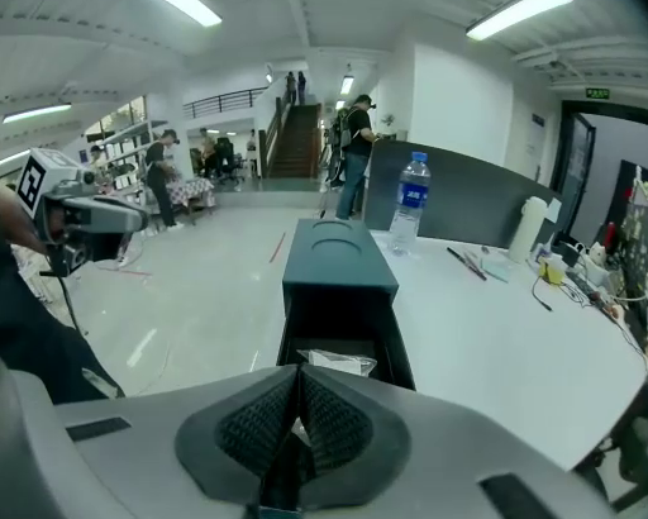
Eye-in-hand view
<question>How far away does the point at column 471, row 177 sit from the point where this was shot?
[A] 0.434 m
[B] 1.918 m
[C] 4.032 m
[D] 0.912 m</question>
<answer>[A] 0.434 m</answer>
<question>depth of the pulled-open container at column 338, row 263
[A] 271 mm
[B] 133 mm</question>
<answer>[A] 271 mm</answer>
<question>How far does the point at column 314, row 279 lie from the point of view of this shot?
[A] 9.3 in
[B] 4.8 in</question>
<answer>[A] 9.3 in</answer>
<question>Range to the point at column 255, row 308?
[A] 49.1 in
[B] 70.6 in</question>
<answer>[A] 49.1 in</answer>
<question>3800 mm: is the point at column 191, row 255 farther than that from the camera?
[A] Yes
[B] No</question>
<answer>[B] No</answer>
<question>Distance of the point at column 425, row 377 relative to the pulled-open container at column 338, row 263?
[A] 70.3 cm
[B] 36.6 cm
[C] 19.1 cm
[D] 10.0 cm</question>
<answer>[C] 19.1 cm</answer>
